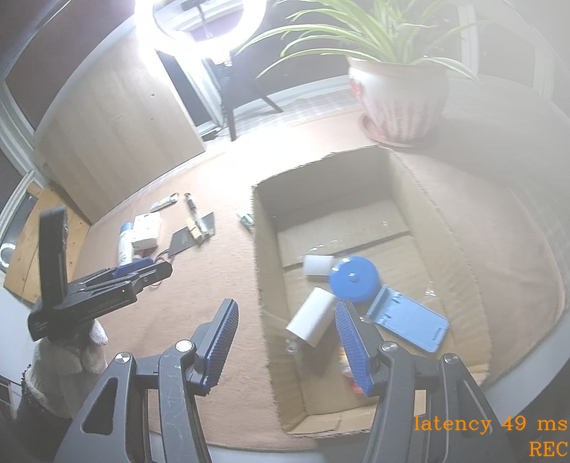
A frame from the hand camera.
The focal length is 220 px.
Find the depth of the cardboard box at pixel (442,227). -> 0.159 meters
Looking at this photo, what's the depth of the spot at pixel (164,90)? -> 0.357 meters
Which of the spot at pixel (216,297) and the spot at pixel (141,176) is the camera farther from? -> The spot at pixel (141,176)
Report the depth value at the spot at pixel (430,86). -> 0.182 meters
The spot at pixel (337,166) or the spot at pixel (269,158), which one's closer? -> The spot at pixel (337,166)
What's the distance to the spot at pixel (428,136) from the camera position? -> 0.283 meters
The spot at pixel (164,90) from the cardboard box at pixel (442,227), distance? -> 0.583 meters
